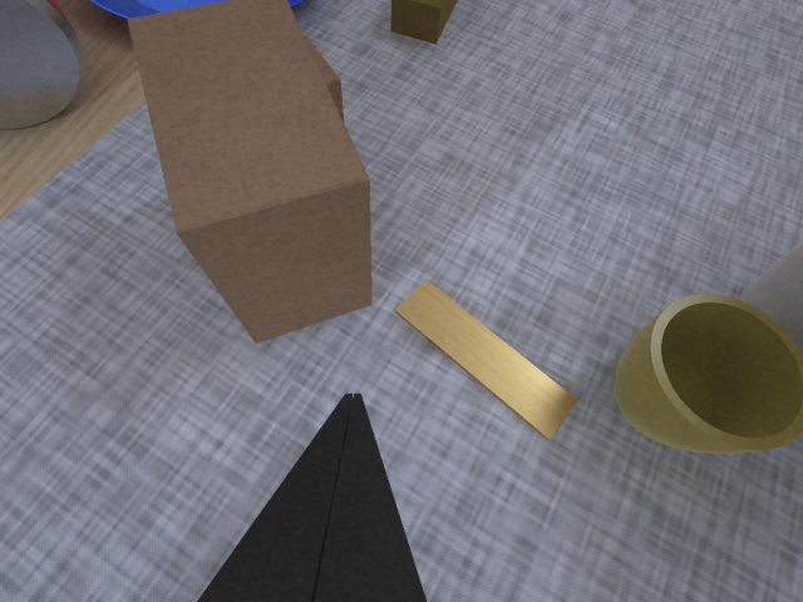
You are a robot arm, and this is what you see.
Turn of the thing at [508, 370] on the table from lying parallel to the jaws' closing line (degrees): 41 degrees
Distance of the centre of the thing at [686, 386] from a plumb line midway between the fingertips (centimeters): 12.4 centimetres
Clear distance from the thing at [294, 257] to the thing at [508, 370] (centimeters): 1.0 centimetres
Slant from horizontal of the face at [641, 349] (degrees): 88 degrees
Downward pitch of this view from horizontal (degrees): 65 degrees
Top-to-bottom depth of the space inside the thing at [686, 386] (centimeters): 3.6 centimetres
